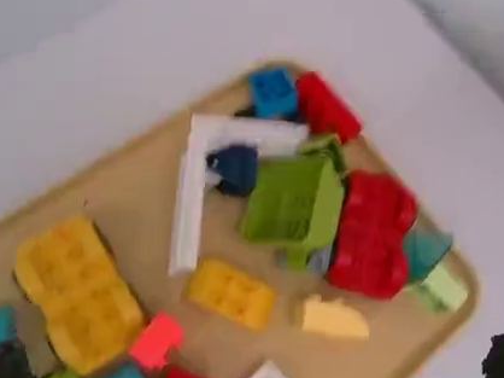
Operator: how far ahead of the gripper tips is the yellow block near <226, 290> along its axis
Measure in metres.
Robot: roughly 0.195 metres
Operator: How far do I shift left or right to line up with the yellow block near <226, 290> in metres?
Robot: left by 0.023 metres
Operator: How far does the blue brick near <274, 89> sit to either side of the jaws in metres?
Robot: right by 0.012 metres
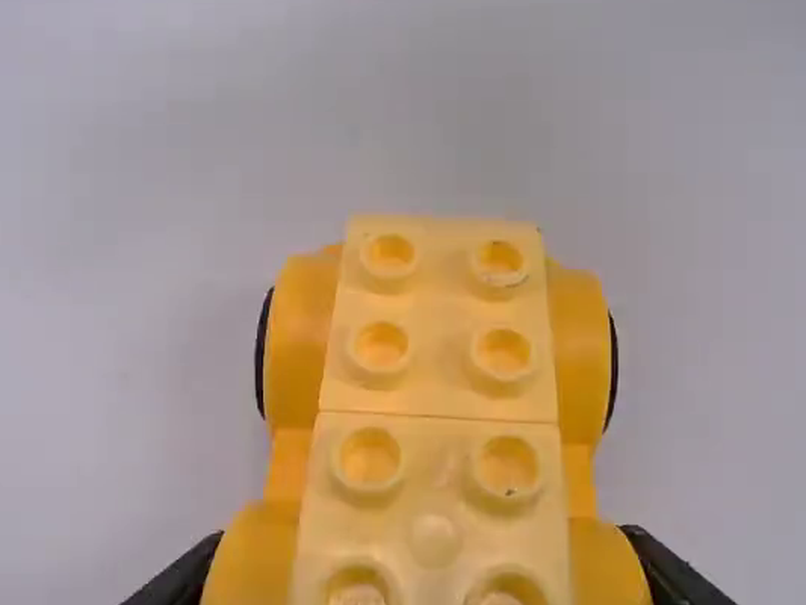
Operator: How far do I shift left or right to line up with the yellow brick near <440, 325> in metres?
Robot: right by 0.002 metres
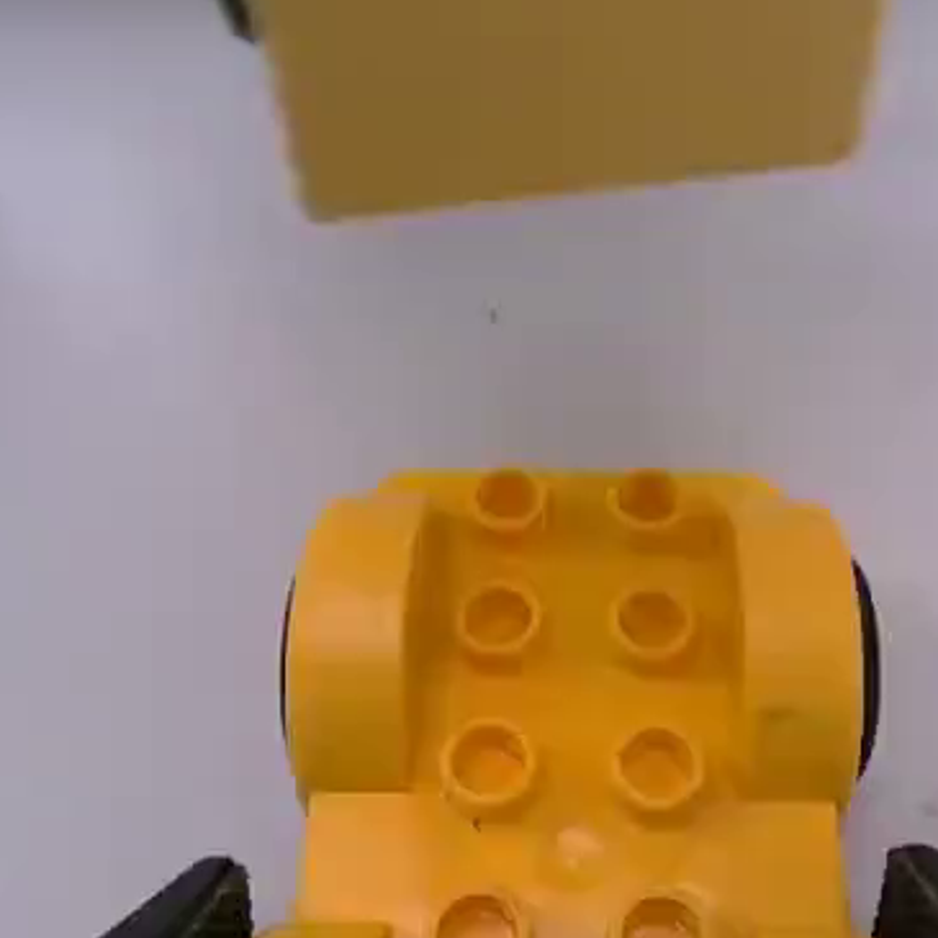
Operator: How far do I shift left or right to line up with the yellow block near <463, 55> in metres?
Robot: left by 0.005 metres
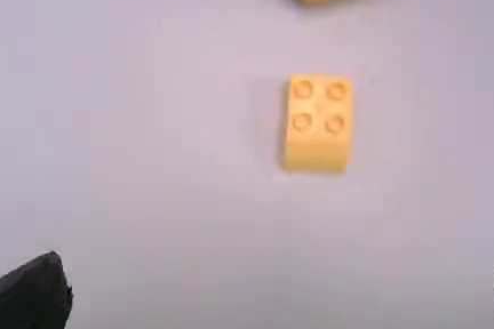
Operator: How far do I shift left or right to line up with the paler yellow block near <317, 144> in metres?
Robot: right by 0.016 metres
